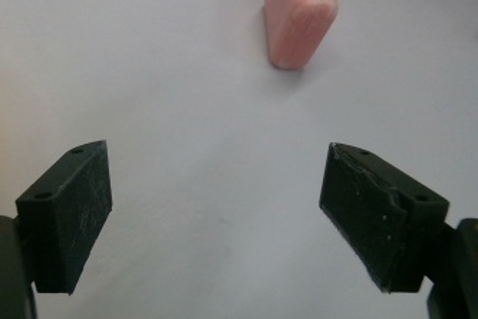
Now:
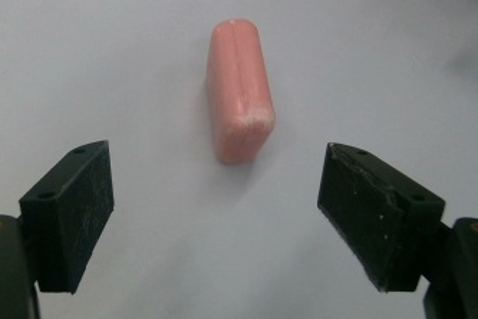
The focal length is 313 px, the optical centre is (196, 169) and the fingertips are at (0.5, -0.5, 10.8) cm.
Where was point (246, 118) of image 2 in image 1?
[313, 0]
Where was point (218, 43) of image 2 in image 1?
out of view
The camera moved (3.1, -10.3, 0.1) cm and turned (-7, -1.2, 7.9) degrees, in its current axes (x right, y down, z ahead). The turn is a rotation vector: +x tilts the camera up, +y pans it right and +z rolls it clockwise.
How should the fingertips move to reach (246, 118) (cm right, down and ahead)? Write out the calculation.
In image 1: (313, 0)
Lens distortion: small
Without the rotation = (313, 0) rotated by (7, 1.2, -7.9) degrees = (301, -72)
Parallax in y = -72 − 118 = -190 px
Pixels from centre = -72 − 169 = -241 px
Depth = (focal length × move down − pixels from centre × move ahead) / parallax = (313 × (-10.3) − (-241) × 0.1) / (-190) = (-3223.9 − (-24.1)) / (-190) = -3199.8 / (-190) = 16.8 cm
Right of the camera = (x − centre x) × depth / focal length = (246 − 196) × 16.8 / 313 = 2.7 cm
Down from the camera = (y − centre y) × depth / focal length = (118 − 169) × 16.8 / 313 = -2.7 cm
Offset = (right, down, depth) − fingertips = (2.7, -2.7, 16.8) − (0.5, -0.5, 10.8) = (2.2, -2.2, 6.0) cm
Between the fingers? no
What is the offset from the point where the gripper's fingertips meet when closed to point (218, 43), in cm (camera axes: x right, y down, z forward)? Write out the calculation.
In image 1: out of view, so can't triangulate
Depth ≈ 18.9 cm
Right of the camera = (x − centre x) × depth / focal length = (218 − 196) × 18.9 / 313 = 1.3 cm
Down from the camera = (y − centre y) × depth / focal length = (43 − 169) × 18.9 / 313 = -7.6 cm
Offset = (right, down, depth) − fingertips = (1.3, -7.6, 18.9) − (0.5, -0.5, 10.8) = (0.8, -7.1, 8.1) cm
Between the fingers? no
